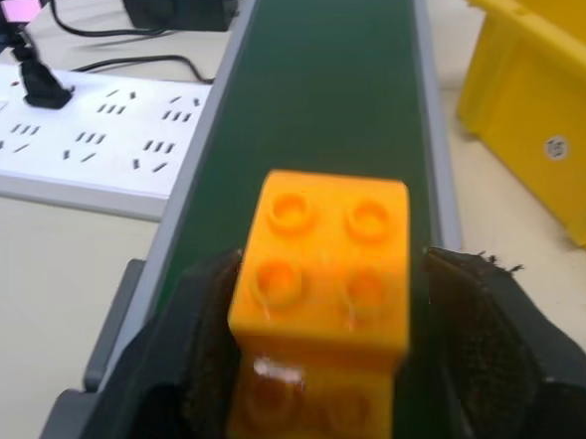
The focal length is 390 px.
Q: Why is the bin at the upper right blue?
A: It's yellow, not blue.
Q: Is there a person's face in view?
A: No, there isn't.
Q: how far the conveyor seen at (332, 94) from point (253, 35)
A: About 64 mm.
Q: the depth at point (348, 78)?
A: About 170 mm.
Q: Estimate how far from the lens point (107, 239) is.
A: About 211 mm.
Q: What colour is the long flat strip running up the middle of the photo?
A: The long strip is dark green.
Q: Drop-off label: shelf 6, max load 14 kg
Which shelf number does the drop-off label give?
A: The label gives shelf 6.
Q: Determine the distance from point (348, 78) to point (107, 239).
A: About 148 mm.
